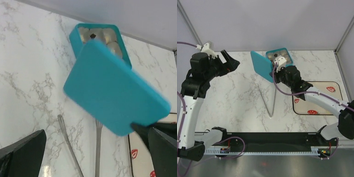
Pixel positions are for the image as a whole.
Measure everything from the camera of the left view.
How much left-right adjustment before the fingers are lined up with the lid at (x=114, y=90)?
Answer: right by 3.1cm
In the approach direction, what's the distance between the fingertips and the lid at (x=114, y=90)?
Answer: 16.1cm
